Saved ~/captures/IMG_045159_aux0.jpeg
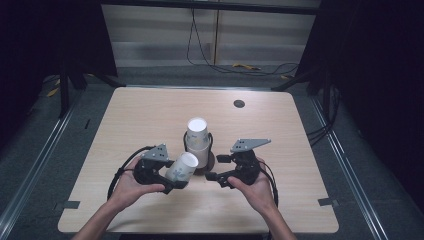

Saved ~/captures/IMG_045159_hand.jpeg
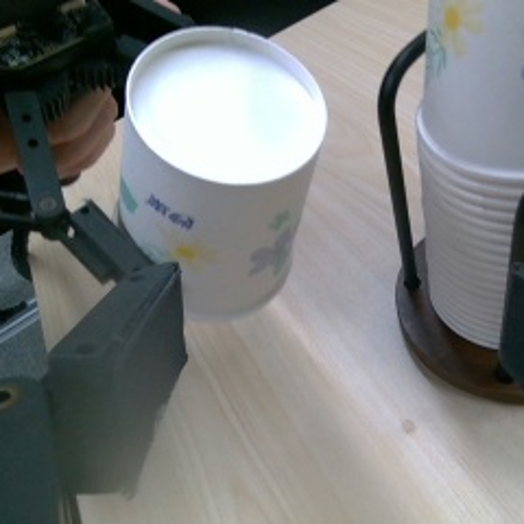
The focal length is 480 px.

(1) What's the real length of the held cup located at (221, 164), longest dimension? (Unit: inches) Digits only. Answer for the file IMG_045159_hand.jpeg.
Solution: 3.6
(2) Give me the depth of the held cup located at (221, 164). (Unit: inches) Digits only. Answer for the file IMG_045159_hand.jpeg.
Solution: 4.6
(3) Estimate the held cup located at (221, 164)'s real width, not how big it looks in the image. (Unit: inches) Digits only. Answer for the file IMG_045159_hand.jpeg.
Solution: 2.1
